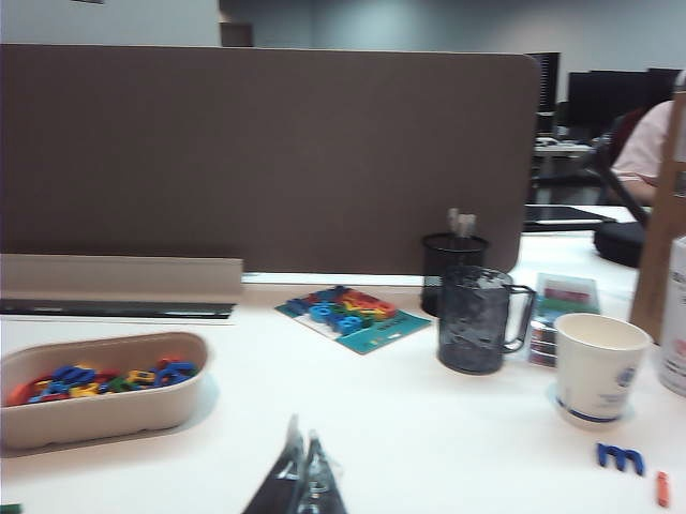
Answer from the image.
farther one between the spot at pixel <75, 483> and the spot at pixel <4, 332>: The spot at pixel <4, 332>.
the spot at pixel <323, 238> z-depth: 73.5 cm.
the spot at pixel <131, 387> z-depth: 44.2 cm.
the spot at pixel <349, 329> z-depth: 60.3 cm.
the spot at pixel <131, 387> to the spot at pixel <4, 332> straight line: 26.7 cm.
camera depth of the spot at pixel <236, 106>: 67.4 cm.
estimated 3D distance, the spot at pixel <345, 310> to the spot at pixel <236, 106>: 31.8 cm.
the spot at pixel <345, 310> depth: 64.4 cm.
